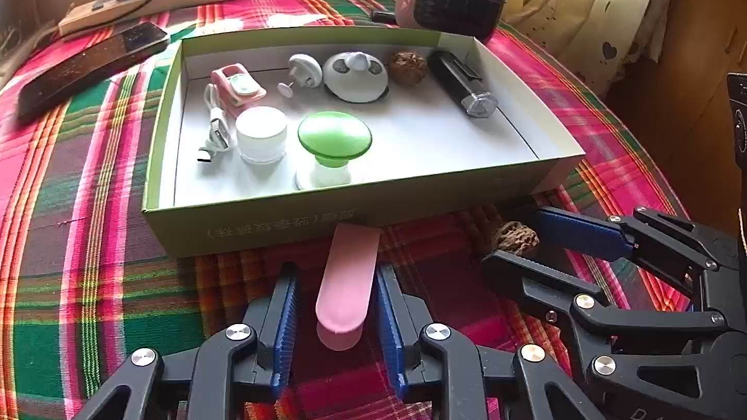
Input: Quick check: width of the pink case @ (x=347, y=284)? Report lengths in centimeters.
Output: 1.7 cm
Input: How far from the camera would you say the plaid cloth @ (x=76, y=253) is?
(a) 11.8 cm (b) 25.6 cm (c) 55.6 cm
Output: (a)
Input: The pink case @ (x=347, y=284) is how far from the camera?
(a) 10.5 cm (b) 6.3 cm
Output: (a)
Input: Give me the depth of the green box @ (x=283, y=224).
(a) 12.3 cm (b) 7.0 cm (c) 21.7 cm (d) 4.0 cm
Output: (a)
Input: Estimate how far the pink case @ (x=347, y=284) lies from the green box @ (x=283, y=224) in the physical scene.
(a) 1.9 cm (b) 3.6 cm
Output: (b)
